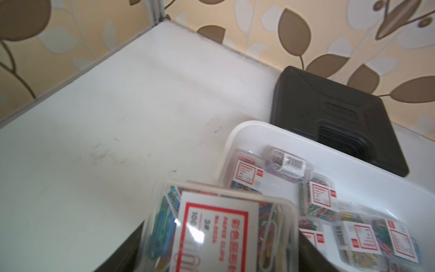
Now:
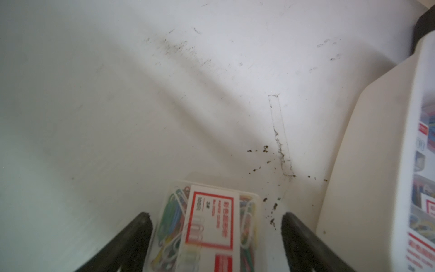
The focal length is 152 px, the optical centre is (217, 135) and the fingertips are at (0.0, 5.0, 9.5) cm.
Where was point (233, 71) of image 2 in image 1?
[142, 162]
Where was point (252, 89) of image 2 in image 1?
[156, 171]
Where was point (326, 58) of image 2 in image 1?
[211, 132]
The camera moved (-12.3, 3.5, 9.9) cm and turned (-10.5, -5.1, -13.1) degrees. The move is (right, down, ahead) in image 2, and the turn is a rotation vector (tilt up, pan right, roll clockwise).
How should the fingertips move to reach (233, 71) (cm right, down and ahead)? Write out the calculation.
Same point in image 1: (142, 162)
Lens distortion: small
Without the rotation = (142, 162) rotated by (10.5, 5.1, 13.1) degrees = (158, 118)
Disparity in x = 158 − 233 = -75 px
Pixels from centre = 158 − 217 = -59 px
Depth = (focal length × move right − pixels from centre × move ahead) / disparity = (152 × (-12.3) − (-59) × 9.9) / (-75) = (-1869.6 − (-584.1)) / (-75) = -1285.5 / (-75) = 17.1 cm
Right of the camera ≈ 1.8 cm
Down from the camera ≈ -6.8 cm
Offset = (right, down, depth) − fingertips = (1.8, -6.8, 17.1) − (0.0, 5.0, 9.5) = (1.8, -11.8, 7.6) cm
Is that point where the fingertips would close? no
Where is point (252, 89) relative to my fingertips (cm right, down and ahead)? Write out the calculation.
Same point in image 1: (156, 171)
Lens distortion: small
Without the rotation = (156, 171) rotated by (10.5, 5.1, 13.1) degrees = (169, 130)
Disparity in x = 169 − 252 = -83 px
Pixels from centre = 169 − 217 = -48 px
Depth = (focal length × move right − pixels from centre × move ahead) / disparity = (152 × (-12.3) − (-48) × 9.9) / (-83) = (-1869.6 − (-475.2)) / (-83) = -1394.4 / (-83) = 16.8 cm
Right of the camera ≈ 3.9 cm
Down from the camera ≈ -4.8 cm
Offset = (right, down, depth) − fingertips = (3.9, -4.8, 16.8) − (0.0, 5.0, 9.5) = (3.9, -9.8, 7.3) cm
Is that point where the fingertips would close? no
